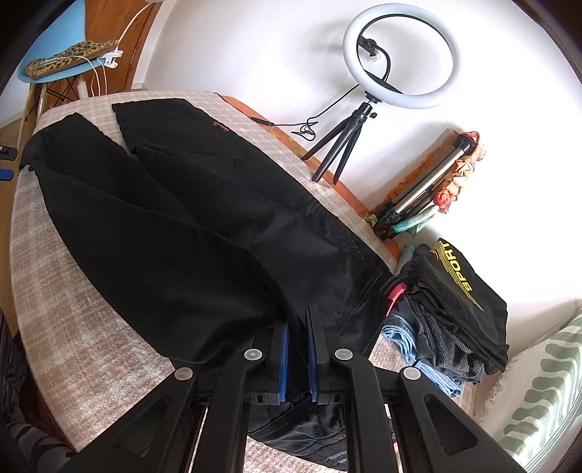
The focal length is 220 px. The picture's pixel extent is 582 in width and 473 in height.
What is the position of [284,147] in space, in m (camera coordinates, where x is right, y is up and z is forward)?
(-0.020, 0.245, 0.496)

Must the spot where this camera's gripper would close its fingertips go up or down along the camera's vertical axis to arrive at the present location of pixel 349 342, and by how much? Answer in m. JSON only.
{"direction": "down", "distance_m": 0.070}

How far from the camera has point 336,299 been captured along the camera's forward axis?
10.88 inches

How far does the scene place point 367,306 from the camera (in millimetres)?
292

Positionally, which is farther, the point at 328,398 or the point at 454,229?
the point at 454,229

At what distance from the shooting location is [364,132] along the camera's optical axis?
1.532ft

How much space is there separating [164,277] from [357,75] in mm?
467

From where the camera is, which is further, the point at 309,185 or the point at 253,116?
the point at 253,116

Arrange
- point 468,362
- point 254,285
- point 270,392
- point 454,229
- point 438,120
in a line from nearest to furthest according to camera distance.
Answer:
1. point 270,392
2. point 254,285
3. point 468,362
4. point 438,120
5. point 454,229

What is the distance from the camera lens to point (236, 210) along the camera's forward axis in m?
0.257

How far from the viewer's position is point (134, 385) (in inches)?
4.77

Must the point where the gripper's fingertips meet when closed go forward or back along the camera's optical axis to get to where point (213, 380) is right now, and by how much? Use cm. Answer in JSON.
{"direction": "back", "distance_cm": 6.4}

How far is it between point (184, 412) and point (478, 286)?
20.18 inches

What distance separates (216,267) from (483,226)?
1.753 feet

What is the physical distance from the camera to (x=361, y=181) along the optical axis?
0.520 meters

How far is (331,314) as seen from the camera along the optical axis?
257 millimetres

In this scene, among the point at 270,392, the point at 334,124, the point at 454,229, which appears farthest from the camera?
the point at 334,124

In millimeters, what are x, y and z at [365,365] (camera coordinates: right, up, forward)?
(25, -40, 69)

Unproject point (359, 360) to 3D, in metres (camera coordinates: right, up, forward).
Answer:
(0.024, -0.039, 0.072)

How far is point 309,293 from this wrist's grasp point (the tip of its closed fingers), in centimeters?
13.0

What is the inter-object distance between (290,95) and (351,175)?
0.300m

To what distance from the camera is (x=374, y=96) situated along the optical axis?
1.134ft

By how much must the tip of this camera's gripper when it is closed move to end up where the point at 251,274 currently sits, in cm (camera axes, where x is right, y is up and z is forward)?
(-2.6, 2.3, 0.2)

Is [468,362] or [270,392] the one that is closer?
[270,392]

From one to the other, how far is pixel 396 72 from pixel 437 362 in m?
0.579

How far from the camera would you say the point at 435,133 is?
0.369 m

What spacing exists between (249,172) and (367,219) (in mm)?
256
